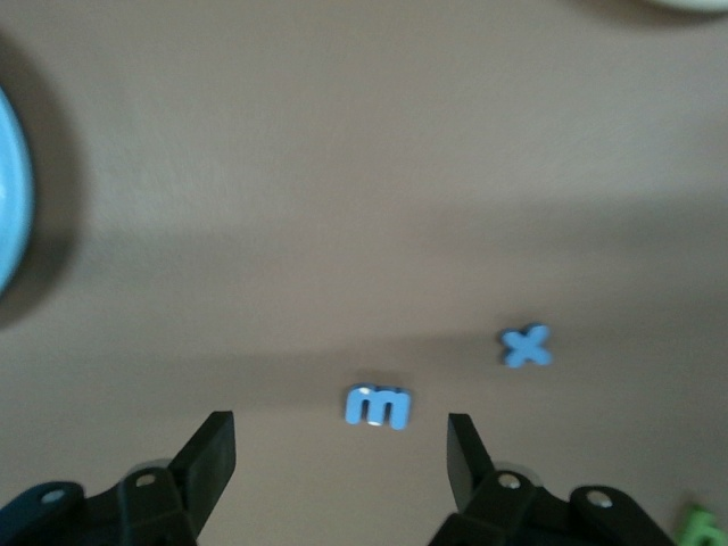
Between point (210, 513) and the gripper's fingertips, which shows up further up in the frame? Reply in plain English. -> The gripper's fingertips are further up in the frame.
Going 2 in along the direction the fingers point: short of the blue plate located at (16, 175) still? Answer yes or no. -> yes
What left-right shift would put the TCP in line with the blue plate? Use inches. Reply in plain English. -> The side-to-side move that centers the gripper on the blue plate is 6.6 in left.
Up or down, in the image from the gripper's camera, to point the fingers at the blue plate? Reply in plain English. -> Pointing the TCP at the blue plate means moving it in the image up.
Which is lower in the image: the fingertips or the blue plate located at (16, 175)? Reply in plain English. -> The fingertips are lower in the image.
